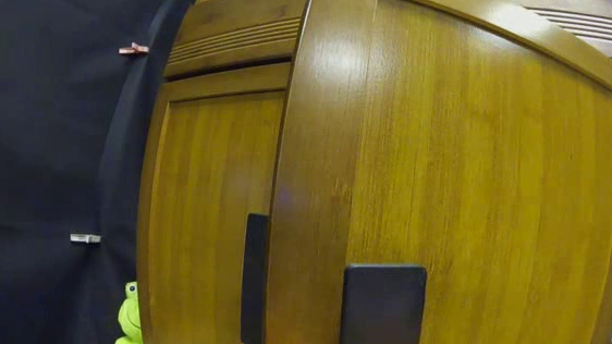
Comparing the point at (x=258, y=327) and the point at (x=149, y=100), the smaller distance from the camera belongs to the point at (x=258, y=327).
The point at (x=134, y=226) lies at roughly 98.4 cm from the camera.
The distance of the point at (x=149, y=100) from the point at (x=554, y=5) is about 109.2 cm.
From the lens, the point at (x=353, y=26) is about 14.9 cm away.
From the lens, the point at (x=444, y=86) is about 15.7 cm away.
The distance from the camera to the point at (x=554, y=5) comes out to 23.9 cm.
